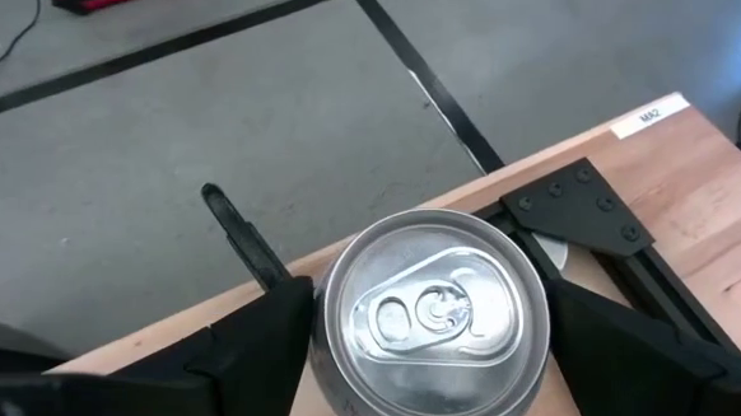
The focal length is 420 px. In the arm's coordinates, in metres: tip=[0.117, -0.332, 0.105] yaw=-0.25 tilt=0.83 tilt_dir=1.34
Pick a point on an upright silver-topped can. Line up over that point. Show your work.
Upright silver-topped can: pixel (433, 311)
Spot straight below the gripper: (431, 295)
Offset right in the picture: about 0.000 m
Offset up in the picture: about -0.006 m
Picture right, in the arm's axes = (cos(yaw), sin(yaw)) = (cos(-0.25), sin(-0.25)) = (0.969, -0.247)
Picture up, in the arm's axes = (-sin(yaw), cos(yaw)) = (0.247, 0.969)
Move = offset right * picture right + offset up * picture up = 0.000 * (0.969, -0.247) + (-0.006) * (0.247, 0.969) = (-0.001, -0.006) m
Goal = tip + move = (0.117, -0.332) + (-0.001, -0.006) = (0.116, -0.338) m
Distance to move = sqrt((-0.001)^2 + (-0.006)^2) = 0.006 m
Lined up already (within 0.02 m)? 0.006 < 0.02, so yes
